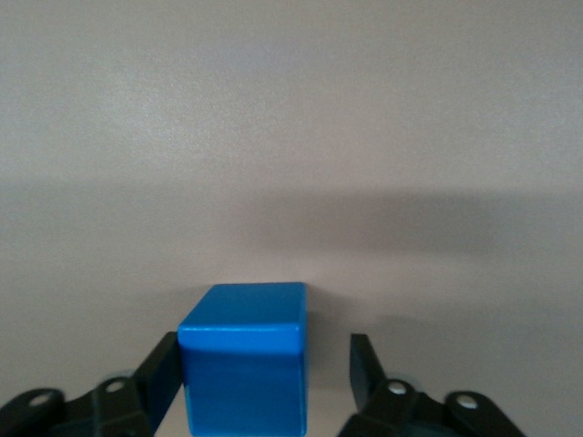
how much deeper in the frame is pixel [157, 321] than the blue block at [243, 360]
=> 49 mm
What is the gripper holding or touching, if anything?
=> The left finger appears to touch a blue block.
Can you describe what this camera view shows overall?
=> A smooth, pale grey surface with soft shadows fills most of the view. At the bottom, a glossy blue block sits between two black gripper fingers, right up against the left one. Nothing else is on the visible surface.
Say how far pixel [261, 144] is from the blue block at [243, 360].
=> 96 mm
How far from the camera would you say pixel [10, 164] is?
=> 175 mm
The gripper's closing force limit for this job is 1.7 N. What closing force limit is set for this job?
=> 1.7 N
